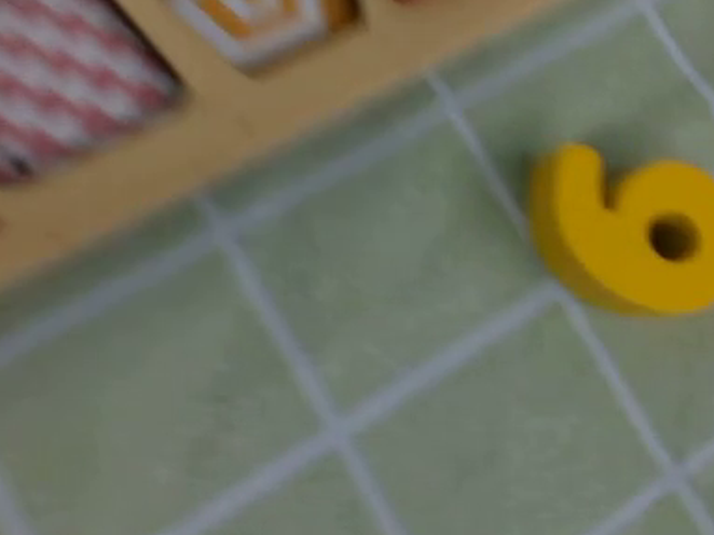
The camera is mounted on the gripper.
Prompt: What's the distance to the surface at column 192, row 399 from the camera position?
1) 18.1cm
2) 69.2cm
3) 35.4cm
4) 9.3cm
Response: 1) 18.1cm

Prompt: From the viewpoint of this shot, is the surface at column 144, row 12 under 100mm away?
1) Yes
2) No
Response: 2) No

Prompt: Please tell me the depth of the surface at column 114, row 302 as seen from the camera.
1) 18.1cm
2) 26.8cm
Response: 1) 18.1cm

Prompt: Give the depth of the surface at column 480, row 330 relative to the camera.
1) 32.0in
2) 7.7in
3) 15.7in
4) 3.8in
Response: 2) 7.7in

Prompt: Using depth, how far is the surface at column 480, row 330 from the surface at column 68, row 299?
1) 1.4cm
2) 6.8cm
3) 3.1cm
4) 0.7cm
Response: 2) 6.8cm

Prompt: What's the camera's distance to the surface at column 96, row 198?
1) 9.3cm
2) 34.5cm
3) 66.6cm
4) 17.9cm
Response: 4) 17.9cm

